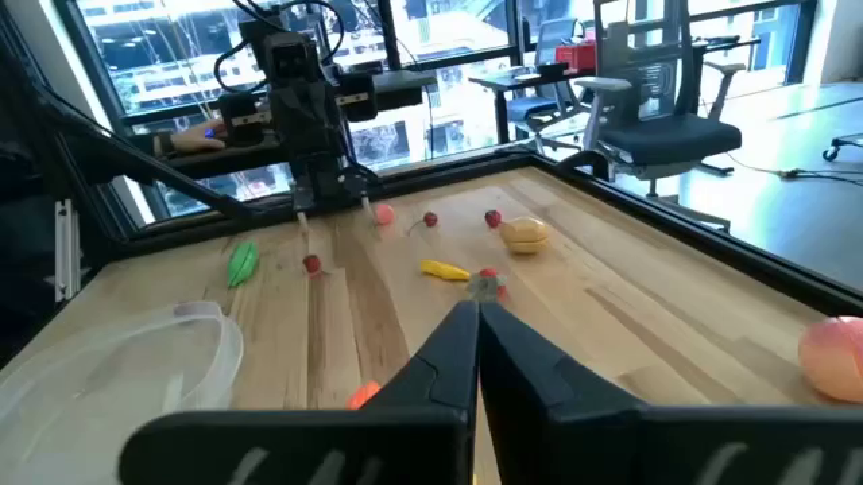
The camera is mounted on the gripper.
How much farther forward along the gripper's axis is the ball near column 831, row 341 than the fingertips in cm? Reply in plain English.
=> Roughly 13.4 cm ahead of the tips.
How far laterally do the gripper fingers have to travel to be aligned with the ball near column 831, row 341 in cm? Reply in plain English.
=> It's 23.1 cm right.
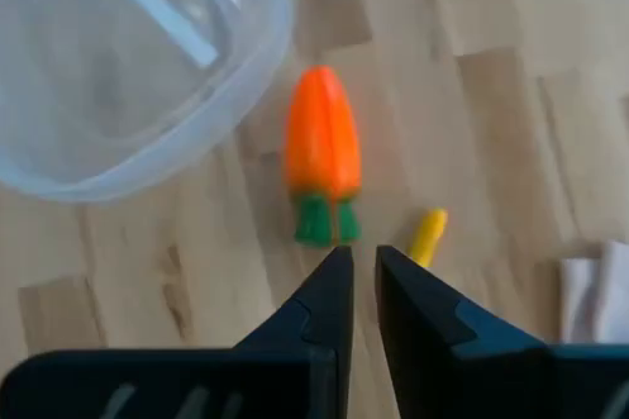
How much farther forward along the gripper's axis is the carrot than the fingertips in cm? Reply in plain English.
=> Roughly 9.6 cm ahead of the tips.
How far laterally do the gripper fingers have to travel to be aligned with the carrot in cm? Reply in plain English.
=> It's 1.3 cm left.
